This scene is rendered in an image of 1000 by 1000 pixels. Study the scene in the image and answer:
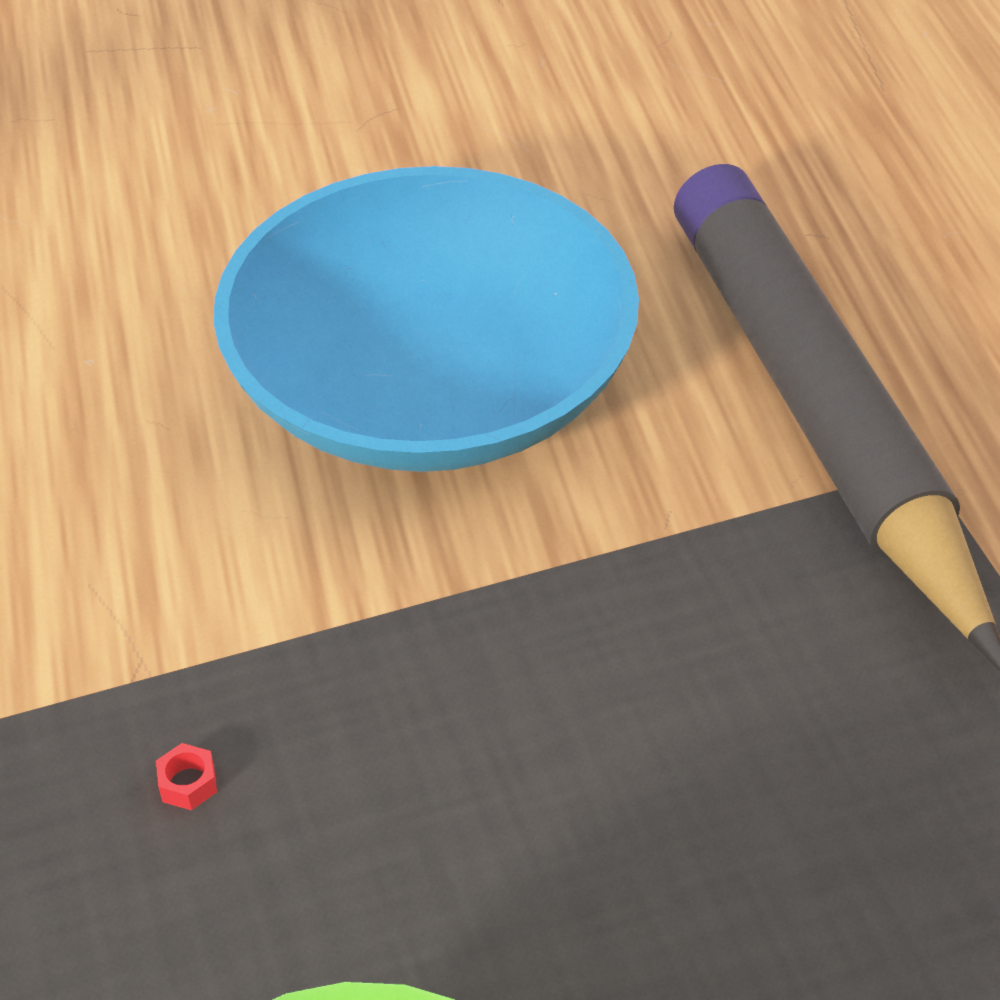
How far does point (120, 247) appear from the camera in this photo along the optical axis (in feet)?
1.405

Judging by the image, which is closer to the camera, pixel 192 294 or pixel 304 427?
pixel 304 427

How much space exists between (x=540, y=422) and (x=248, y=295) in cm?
7.5

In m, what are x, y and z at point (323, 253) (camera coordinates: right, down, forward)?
(-0.039, -0.054, 0.406)

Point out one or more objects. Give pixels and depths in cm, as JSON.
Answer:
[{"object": "marker", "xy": [835, 396], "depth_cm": 36.8}]

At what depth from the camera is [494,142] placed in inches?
17.85

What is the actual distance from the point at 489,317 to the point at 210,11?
0.479ft

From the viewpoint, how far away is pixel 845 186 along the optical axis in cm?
44.0

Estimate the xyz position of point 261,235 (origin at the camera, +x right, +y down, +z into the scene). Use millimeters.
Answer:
(-51, -56, 394)

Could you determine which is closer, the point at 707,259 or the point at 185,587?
the point at 185,587

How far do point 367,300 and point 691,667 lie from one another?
0.385ft

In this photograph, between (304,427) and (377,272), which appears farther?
(377,272)

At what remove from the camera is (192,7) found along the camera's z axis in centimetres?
49.4

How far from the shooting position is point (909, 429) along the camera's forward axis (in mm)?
364

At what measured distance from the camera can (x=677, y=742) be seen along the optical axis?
334 mm

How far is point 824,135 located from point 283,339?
150 millimetres

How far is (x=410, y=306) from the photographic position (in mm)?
408

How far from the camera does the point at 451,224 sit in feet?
1.350
